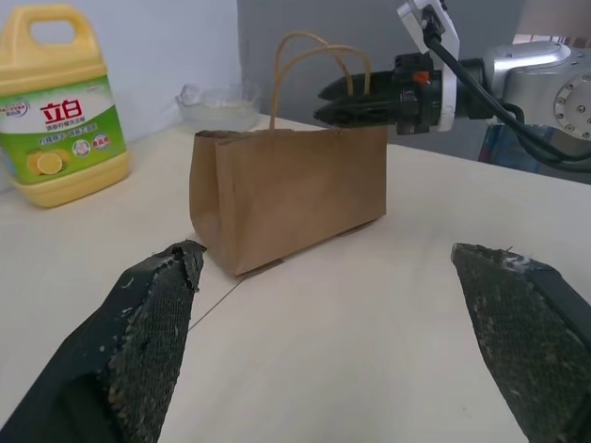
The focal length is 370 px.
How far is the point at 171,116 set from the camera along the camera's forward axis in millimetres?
722

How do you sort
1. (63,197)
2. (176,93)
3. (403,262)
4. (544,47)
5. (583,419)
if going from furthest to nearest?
1. (176,93)
2. (63,197)
3. (403,262)
4. (544,47)
5. (583,419)

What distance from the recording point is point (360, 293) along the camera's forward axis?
343mm

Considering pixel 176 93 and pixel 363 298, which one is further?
pixel 176 93

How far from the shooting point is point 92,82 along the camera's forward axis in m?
0.458

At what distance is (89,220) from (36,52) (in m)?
0.197

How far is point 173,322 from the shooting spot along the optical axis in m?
0.080

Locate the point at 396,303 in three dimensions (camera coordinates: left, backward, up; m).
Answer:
(-0.091, -0.333, -0.074)

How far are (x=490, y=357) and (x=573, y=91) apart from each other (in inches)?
10.12

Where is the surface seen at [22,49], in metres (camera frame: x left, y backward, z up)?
(0.298, -0.402, 0.188)

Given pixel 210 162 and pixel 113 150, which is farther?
pixel 113 150

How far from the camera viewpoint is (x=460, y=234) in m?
0.416

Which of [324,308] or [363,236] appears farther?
[363,236]

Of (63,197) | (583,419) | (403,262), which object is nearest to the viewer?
(583,419)

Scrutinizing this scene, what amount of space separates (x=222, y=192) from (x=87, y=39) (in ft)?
1.026

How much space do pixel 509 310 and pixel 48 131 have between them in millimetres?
508

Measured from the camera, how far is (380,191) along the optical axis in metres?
0.417

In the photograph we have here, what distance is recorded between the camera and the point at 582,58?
259 mm

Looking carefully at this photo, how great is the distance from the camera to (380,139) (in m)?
0.387

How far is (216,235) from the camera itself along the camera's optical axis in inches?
13.79

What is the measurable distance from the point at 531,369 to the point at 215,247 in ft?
1.035

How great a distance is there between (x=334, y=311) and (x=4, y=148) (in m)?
0.415

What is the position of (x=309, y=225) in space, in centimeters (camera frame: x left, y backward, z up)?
(-1.4, -37.5, -0.4)
